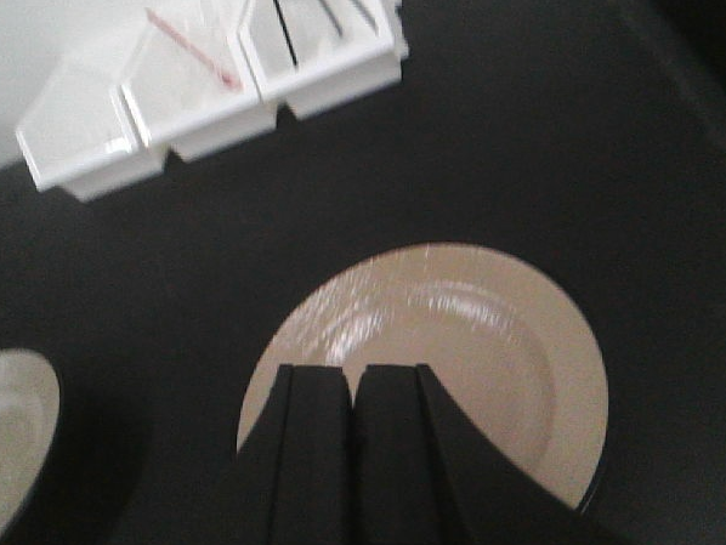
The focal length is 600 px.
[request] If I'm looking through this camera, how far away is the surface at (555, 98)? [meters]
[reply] 0.509m
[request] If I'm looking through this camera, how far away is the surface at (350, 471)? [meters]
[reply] 0.091m
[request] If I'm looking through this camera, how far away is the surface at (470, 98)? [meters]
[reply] 0.555m
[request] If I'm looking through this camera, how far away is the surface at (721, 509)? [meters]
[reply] 0.294m
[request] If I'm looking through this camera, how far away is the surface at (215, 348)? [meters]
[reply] 0.496m
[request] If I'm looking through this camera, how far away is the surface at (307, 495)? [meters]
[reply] 0.083m
